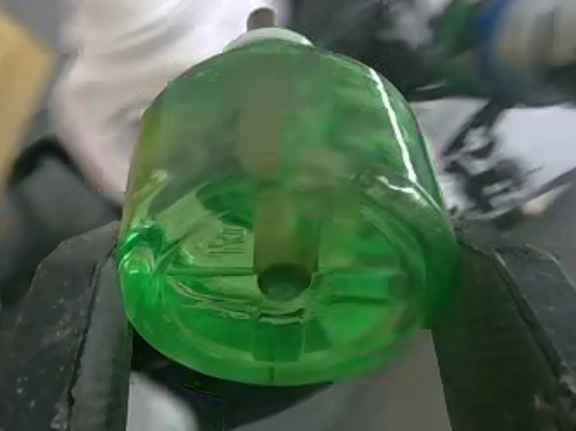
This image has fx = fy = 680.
Question: Find the distance between the spot at (294, 238) and the camera. Use centimeters.
Answer: About 8.2 cm

Question: The spot at (549, 338) is how far from the spot at (106, 326), in centimeters?
Answer: About 4.7 cm

Question: Estimate how far from the lens the spot at (540, 292) is. Use centimeters.
Answer: About 7.5 cm

Question: Camera distance of the spot at (378, 297), in centimeters?
Answer: About 8.9 cm

Question: Given 10 cm, is the spot at (549, 338) nearer the camera than that? (yes/no)
Answer: Yes

Question: Checking: how far is the spot at (369, 152) from my camera right now, in centimeters?
Answer: About 8.3 cm

Question: Measure the spot at (540, 292) to the spot at (378, 297), straight line. Use centimeters.
Answer: About 2.1 cm

Question: Can you estimate how far the spot at (369, 152) is from the spot at (502, 318), in centimeters?
Answer: About 2.4 cm

